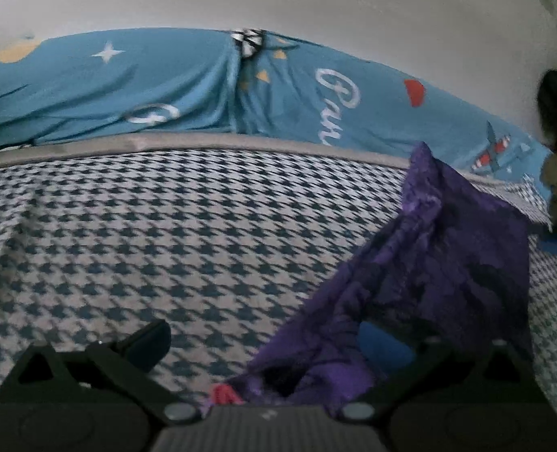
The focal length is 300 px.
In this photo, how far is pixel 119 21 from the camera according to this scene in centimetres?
36.3

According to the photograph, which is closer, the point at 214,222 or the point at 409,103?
the point at 214,222

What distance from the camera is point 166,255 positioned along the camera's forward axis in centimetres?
24.4

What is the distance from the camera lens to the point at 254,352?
0.195 meters

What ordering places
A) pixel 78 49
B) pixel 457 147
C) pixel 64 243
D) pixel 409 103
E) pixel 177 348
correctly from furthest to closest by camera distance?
pixel 457 147 → pixel 409 103 → pixel 78 49 → pixel 64 243 → pixel 177 348

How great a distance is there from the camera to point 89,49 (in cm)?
32.1

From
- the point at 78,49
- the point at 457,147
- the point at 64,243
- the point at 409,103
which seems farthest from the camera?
the point at 457,147

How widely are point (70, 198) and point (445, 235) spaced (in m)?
0.419

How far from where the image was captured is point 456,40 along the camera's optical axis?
0.523 meters

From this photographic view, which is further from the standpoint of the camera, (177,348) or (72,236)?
(72,236)

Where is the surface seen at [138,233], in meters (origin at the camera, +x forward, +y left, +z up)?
(0.256, 0.127, -0.006)

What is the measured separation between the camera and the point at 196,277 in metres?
0.234

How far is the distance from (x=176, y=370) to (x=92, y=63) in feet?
1.368

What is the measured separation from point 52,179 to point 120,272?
0.613 ft

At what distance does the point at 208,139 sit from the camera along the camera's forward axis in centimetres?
40.9

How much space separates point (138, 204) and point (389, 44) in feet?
1.833

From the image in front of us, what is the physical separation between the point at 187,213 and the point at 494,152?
750mm

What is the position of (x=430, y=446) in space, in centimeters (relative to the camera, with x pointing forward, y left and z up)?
(4.1, -3.0, -4.2)

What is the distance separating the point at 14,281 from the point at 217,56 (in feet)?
1.239

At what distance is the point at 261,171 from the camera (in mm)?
379

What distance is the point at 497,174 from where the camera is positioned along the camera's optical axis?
0.647 m

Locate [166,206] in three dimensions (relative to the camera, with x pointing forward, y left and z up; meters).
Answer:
(0.291, 0.113, 0.021)

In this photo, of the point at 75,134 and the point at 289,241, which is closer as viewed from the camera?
the point at 289,241
